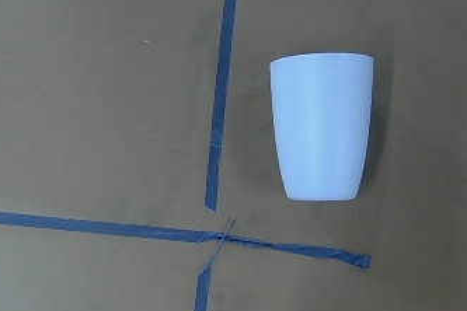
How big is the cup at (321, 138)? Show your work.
Actual span ≈ 10.6 cm
Edges: (321, 53), (321, 199)
Apparent span = 199 − 53 = 146 px
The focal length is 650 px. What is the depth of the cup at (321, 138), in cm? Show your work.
Distance = focal length × actual span ÷ apparent span = 650 × 10.6 ÷ 146 = 47.2 cm
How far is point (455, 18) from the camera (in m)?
0.54
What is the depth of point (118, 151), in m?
0.54
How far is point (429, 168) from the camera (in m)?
0.54
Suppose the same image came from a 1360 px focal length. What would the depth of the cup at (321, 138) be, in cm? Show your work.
Distance = focal length × actual span ÷ apparent span = 1360 × 10.6 ÷ 146 = 98.7 cm
